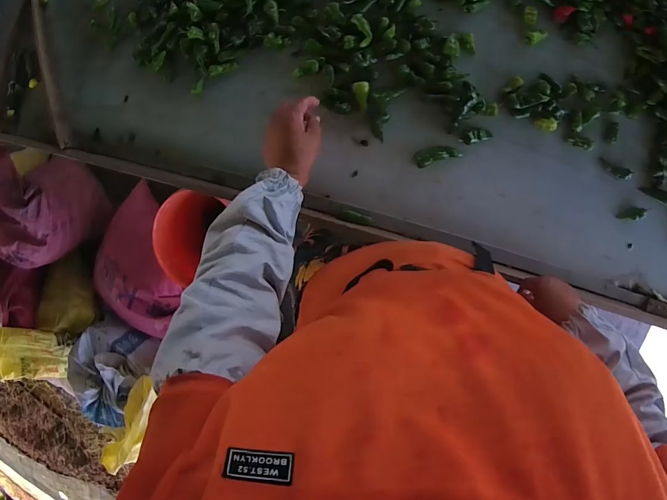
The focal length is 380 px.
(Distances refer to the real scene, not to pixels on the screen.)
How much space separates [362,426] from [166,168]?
599 millimetres

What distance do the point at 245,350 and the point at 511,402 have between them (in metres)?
0.230

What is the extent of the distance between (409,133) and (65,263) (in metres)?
1.584

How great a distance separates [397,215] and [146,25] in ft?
1.935

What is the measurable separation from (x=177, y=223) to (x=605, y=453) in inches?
43.15

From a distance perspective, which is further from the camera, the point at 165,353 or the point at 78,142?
the point at 78,142

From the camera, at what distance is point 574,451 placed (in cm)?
15.9

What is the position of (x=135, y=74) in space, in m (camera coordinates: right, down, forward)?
(-0.383, -0.325, 0.578)

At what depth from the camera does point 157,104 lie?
0.593 meters

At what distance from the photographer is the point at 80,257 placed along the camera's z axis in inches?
53.23

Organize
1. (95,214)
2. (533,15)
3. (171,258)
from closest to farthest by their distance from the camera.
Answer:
(533,15) → (171,258) → (95,214)

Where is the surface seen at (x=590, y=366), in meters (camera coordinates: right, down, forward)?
(0.178, 0.083, 0.208)

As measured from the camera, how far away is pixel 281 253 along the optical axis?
41.8 cm

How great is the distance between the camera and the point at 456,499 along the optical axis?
14.4 cm

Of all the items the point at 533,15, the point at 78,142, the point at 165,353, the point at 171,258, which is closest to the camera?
the point at 165,353

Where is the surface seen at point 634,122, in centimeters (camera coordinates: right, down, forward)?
(53.7, -24.1, 48.9)

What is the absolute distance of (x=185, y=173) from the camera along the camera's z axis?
62.8 centimetres

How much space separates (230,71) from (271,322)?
16.67 inches

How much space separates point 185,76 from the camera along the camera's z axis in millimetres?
567

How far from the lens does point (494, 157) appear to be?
53.8 cm

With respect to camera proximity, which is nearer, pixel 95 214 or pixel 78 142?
pixel 78 142

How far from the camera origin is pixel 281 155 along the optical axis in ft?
1.586

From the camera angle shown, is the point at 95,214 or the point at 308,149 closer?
the point at 308,149
